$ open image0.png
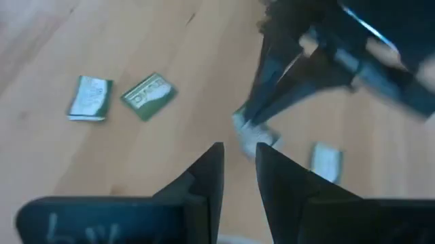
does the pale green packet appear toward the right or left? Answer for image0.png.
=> Left.
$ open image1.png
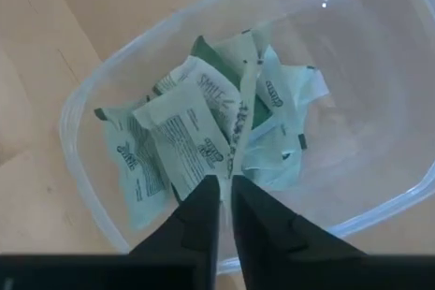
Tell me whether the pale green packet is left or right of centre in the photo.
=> Left.
